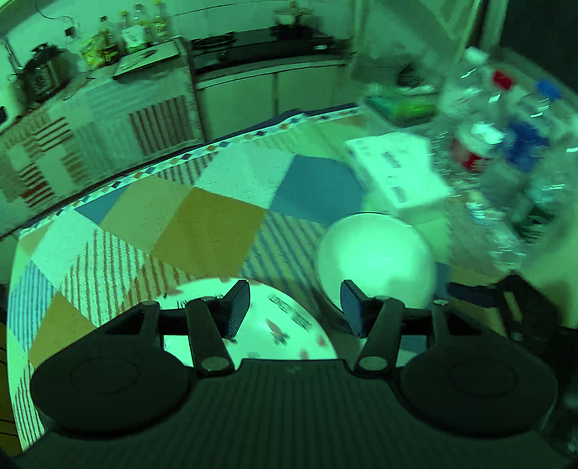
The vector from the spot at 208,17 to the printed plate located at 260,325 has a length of 1506 millimeters.
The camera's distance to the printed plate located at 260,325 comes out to 238 millimeters.
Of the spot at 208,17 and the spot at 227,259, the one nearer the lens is the spot at 227,259.
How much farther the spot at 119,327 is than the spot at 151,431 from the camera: 38 millimeters.
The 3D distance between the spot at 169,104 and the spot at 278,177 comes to 868 millimeters.
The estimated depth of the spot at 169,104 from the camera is 967 millimeters.
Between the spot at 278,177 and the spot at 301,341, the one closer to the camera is the spot at 301,341.
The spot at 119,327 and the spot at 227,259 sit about 241 millimeters from each other.
